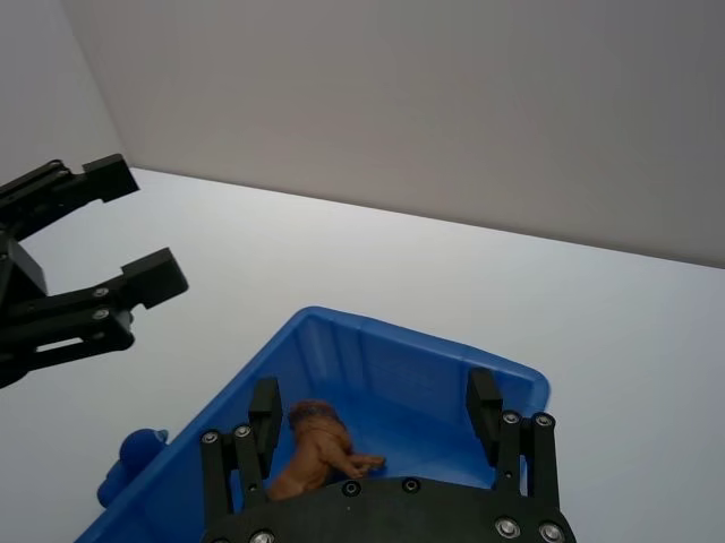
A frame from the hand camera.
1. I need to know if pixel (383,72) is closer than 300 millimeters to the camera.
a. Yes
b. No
b
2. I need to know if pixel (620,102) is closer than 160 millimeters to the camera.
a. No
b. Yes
a
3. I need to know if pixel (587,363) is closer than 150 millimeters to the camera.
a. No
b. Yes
a
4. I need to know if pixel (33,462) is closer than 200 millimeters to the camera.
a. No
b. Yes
a
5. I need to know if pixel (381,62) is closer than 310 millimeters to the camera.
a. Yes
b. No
b
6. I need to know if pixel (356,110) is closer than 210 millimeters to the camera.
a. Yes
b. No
b
